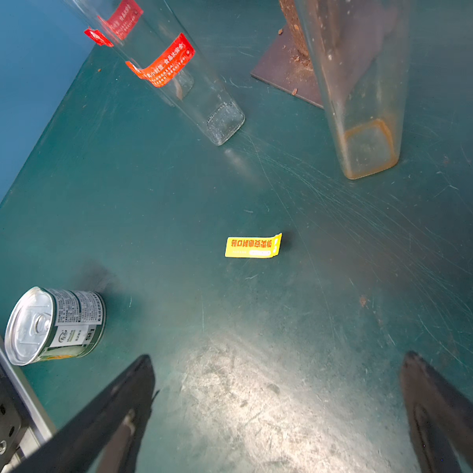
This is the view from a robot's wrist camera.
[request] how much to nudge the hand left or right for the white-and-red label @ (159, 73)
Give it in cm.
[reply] Should be 11.0 cm to the left.
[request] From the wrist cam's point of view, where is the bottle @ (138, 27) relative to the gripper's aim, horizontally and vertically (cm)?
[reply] That's 11.5 cm to the left and 12.6 cm up.
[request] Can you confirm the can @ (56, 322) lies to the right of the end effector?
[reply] no
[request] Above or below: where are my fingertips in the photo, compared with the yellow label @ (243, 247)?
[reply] The fingertips appear below the yellow label @ (243, 247) in the photo.
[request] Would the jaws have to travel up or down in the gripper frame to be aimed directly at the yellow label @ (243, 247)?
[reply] To aim directly at the yellow label @ (243, 247), the end effector must shift, in its own frame, down.
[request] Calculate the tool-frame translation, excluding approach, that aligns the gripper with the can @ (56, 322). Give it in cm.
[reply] The alignment correction needed for the can @ (56, 322) in the gripper's frame is 23.9 cm to the left and 13.4 cm down.
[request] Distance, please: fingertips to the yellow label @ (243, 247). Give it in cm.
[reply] The fingertips are 20.4 cm from the yellow label @ (243, 247).
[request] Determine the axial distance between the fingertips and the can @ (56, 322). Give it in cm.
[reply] Around 15.2 cm forward.
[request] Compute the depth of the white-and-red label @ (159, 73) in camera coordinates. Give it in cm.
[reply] That's 25.5 cm.
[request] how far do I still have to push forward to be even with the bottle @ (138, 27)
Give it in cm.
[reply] 20.6 cm forward.
